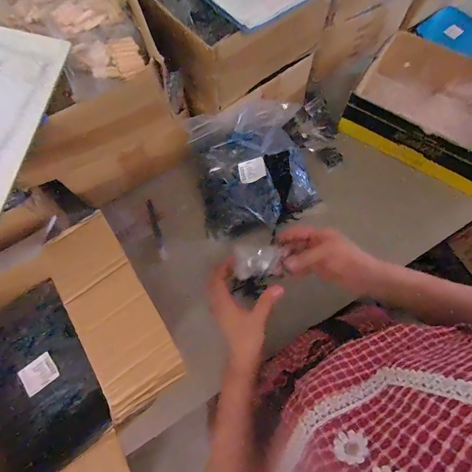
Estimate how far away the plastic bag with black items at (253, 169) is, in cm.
51.9
